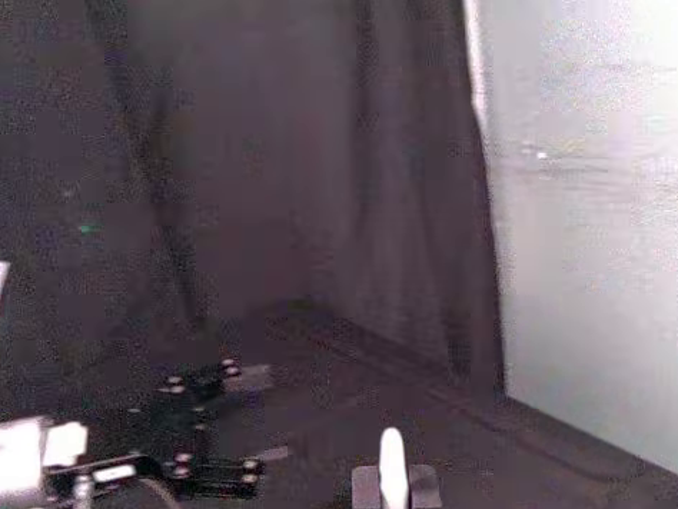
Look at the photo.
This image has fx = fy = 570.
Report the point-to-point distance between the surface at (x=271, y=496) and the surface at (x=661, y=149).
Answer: About 57.5 cm.
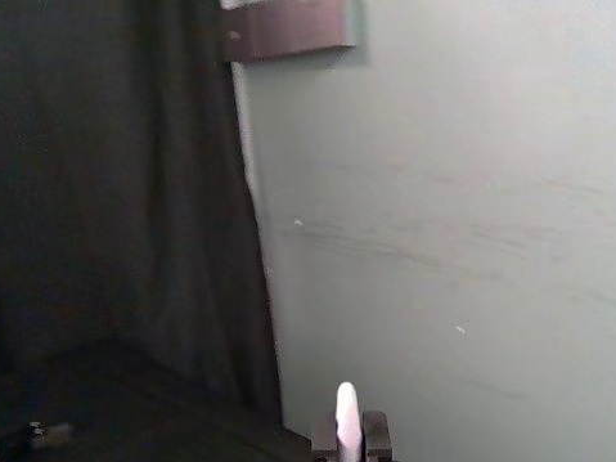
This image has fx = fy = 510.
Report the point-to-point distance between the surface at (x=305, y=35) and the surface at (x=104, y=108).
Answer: About 35.4 cm.
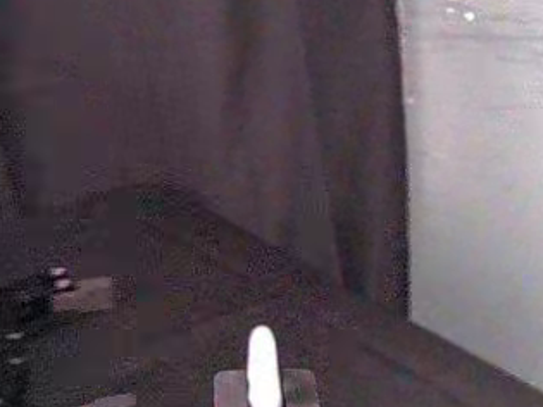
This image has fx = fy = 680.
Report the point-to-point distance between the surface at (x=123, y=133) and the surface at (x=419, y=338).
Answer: About 45.3 cm.
